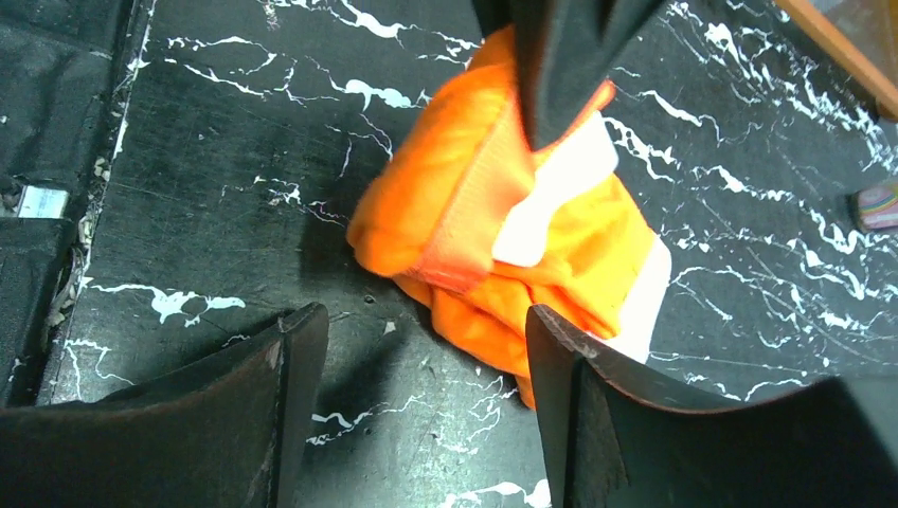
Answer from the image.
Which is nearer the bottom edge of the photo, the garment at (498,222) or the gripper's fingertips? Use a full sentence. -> The gripper's fingertips are nearer the bottom of the photo than the garment at (498,222).
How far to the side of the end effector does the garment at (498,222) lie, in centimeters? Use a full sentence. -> The lateral move that lines the hand up with the garment at (498,222) is 2.3cm to the right.
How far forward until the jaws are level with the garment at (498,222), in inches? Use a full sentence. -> The garment at (498,222) lies ahead of the gripper tips, along the gripper axis, by 0.6in.
